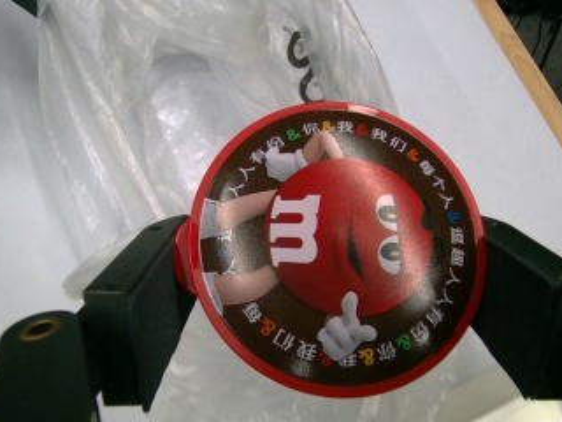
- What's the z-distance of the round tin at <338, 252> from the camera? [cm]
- approximately 8.1 centimeters
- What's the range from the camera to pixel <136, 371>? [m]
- approximately 0.067 meters
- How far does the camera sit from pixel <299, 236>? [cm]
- approximately 8.2 centimeters
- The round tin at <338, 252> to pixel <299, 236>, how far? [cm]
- approximately 0.9 centimeters
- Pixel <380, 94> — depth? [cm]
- approximately 19.0 centimeters
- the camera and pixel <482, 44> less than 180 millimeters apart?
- no
